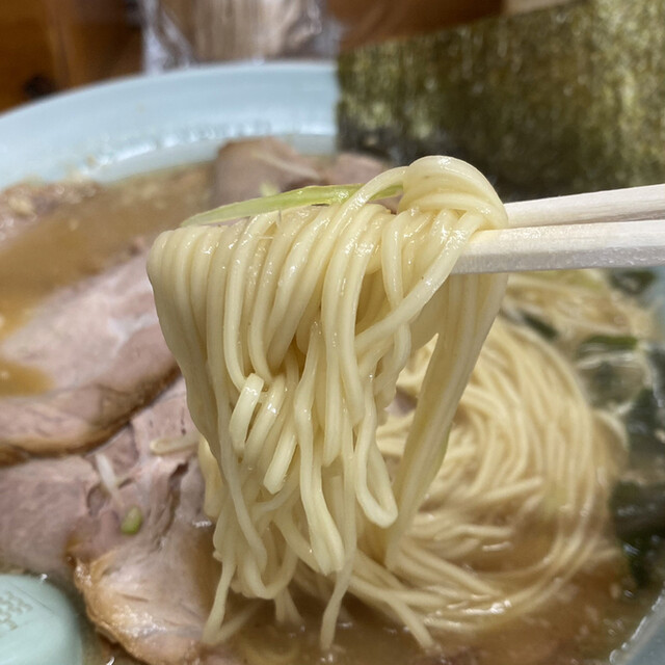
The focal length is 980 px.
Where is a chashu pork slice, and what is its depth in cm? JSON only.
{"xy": [282, 169], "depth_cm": 26.6}
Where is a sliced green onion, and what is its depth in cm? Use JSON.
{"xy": [285, 202], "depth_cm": 14.7}
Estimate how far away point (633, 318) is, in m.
0.240
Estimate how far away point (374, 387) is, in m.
0.145
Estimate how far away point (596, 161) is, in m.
0.261
